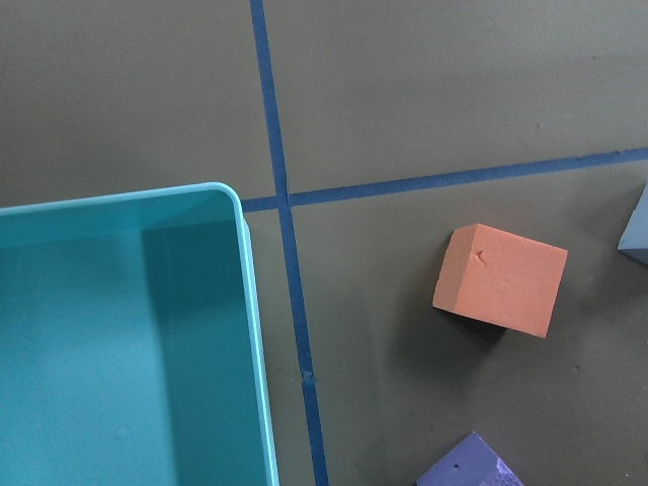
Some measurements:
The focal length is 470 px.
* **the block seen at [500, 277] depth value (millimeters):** 306
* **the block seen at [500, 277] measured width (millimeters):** 79
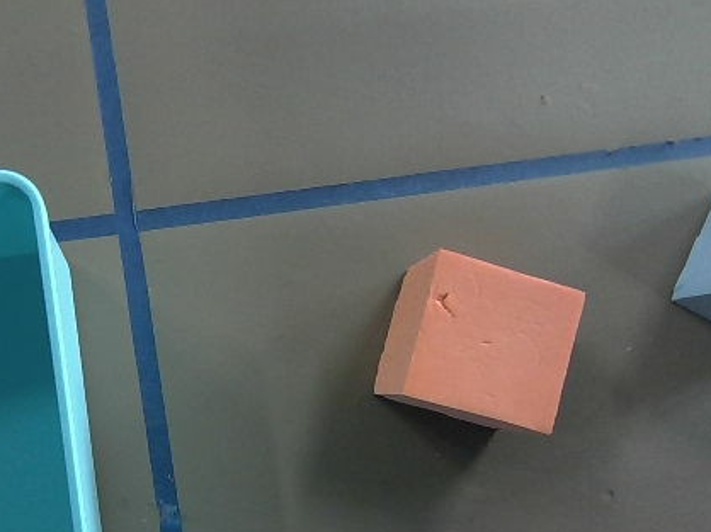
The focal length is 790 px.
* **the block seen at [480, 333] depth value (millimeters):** 316
